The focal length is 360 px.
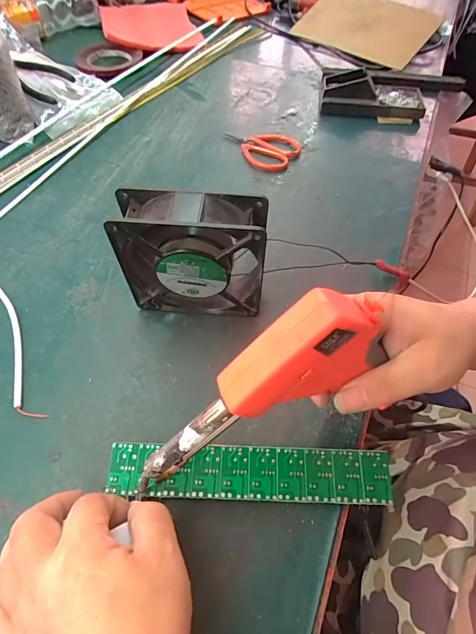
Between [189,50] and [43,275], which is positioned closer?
[43,275]

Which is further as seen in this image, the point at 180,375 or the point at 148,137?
the point at 148,137

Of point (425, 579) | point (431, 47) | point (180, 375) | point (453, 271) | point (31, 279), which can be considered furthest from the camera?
point (453, 271)

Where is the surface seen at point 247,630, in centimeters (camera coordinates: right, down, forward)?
(0.6, 19.6, 22.3)

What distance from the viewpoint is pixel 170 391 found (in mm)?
312

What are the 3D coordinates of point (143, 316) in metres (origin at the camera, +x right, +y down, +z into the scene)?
(-0.094, 0.000, 0.354)

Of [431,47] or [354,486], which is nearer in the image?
[354,486]

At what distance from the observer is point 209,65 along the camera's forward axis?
67.3 centimetres

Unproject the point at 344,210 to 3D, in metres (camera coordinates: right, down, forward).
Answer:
(0.133, -0.132, 0.444)

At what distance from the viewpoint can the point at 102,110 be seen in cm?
56.7

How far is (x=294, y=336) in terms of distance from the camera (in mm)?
179

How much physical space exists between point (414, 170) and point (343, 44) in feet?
1.153

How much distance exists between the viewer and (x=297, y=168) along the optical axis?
487 mm

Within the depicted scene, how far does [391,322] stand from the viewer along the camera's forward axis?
8.49 inches

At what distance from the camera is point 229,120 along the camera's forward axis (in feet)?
1.869

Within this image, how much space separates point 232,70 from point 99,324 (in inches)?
23.20

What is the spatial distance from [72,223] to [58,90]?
292mm

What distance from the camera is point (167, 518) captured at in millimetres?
220

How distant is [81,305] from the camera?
35.9 cm

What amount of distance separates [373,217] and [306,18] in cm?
57.3

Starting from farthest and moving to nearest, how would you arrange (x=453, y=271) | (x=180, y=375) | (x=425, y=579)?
(x=453, y=271), (x=180, y=375), (x=425, y=579)

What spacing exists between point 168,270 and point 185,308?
6.5cm

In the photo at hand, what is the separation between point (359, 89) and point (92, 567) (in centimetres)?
64.0
